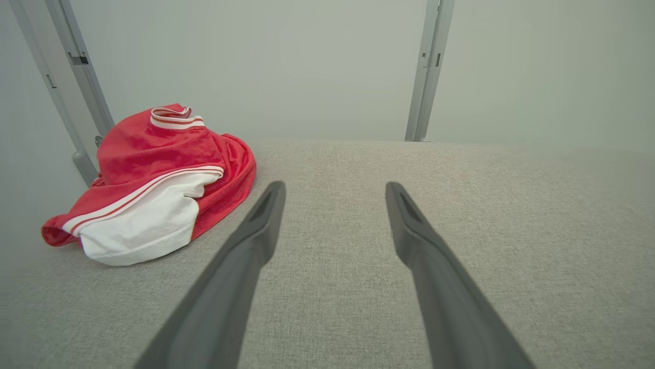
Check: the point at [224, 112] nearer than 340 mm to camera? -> No
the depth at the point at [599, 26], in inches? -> 25.5
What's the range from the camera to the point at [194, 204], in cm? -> 25.6
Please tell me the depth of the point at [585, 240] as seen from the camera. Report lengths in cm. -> 25.6
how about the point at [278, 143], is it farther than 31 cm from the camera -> Yes
